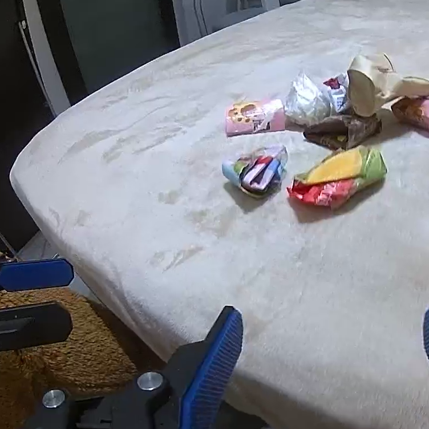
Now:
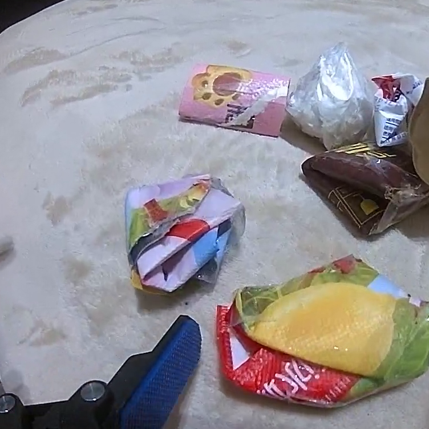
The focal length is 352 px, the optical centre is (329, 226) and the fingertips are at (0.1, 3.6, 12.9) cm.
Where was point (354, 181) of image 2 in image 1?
[331, 129]
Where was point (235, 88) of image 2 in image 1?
[254, 111]
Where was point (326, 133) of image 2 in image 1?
[309, 118]
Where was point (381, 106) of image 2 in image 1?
[332, 94]
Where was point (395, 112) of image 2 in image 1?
[339, 94]
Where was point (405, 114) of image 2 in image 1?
[345, 93]
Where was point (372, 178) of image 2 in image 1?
[338, 122]
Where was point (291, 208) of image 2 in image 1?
[305, 151]
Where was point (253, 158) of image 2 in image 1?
[277, 140]
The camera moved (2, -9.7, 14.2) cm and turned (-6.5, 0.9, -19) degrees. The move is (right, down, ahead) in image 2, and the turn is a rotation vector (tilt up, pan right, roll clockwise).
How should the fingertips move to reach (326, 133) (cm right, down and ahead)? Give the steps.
Same point in image 1: (309, 118)
Lens distortion: too large to triangulate
Depth by eye ≈ 18.4 cm
Right of the camera = (x − centre x) × depth / focal length = (326 − 329) × 18.4 / 352 = -0.2 cm
Down from the camera = (y − centre y) × depth / focal length = (133 − 226) × 18.4 / 352 = -4.9 cm
From the fingertips = (right, down, depth) − fingertips = (-0.2, -4.9, 18.4) − (0.1, 3.6, 12.9) = (-0.3, -8.5, 5.5) cm
Is that point where the fingertips would close? no
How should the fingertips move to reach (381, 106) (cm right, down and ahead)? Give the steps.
Same point in image 1: (332, 94)
Lens distortion: too large to triangulate
Depth by eye ≈ 16.6 cm
Right of the camera ≈ 2.6 cm
Down from the camera ≈ -5.9 cm
From the fingertips = (right, down, depth) − fingertips = (2.6, -5.9, 16.6) − (0.1, 3.6, 12.9) = (2.5, -9.5, 3.7) cm
Is that point where the fingertips would close? no
